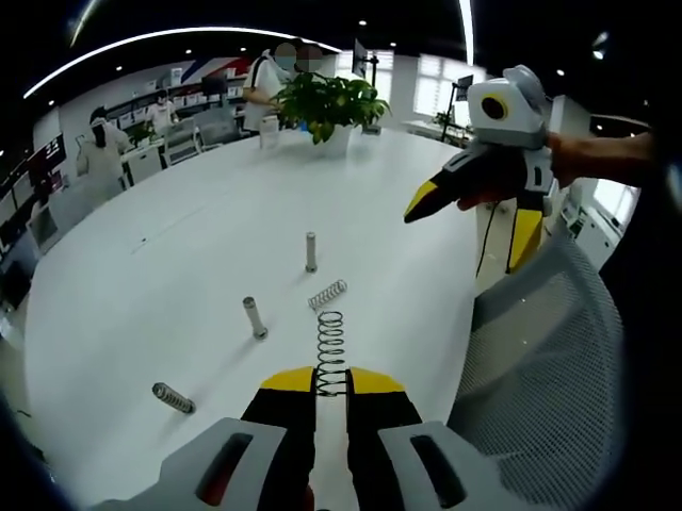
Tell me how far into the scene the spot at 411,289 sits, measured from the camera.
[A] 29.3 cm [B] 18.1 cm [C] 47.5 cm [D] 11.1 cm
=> A
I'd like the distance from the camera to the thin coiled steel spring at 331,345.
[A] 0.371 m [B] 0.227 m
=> B
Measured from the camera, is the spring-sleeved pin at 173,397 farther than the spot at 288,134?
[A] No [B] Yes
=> A
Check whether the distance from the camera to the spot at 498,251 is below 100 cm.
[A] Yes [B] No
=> B
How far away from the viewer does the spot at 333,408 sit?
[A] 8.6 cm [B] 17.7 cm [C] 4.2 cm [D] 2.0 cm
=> B
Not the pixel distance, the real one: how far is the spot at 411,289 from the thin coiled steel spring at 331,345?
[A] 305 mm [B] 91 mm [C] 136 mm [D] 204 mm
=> C
